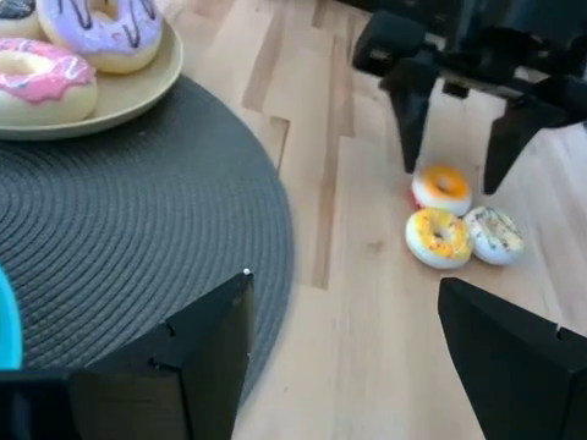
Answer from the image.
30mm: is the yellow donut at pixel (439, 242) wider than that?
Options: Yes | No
Yes
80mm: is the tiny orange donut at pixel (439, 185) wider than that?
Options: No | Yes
No
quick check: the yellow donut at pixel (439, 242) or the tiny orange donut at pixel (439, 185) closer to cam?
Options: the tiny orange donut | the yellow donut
the yellow donut
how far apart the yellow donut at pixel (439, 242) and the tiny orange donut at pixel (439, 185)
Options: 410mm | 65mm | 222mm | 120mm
65mm
